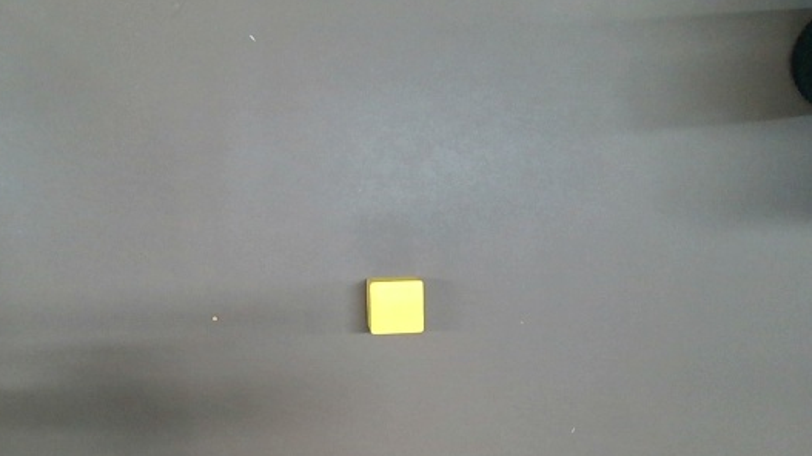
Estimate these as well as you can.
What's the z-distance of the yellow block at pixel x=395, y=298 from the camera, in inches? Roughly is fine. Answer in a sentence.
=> Looking through the camera, the yellow block at pixel x=395, y=298 is about 22 in away.
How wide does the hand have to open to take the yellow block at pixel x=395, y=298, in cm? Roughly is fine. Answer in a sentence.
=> The true width of the yellow block at pixel x=395, y=298 is 5 cm.
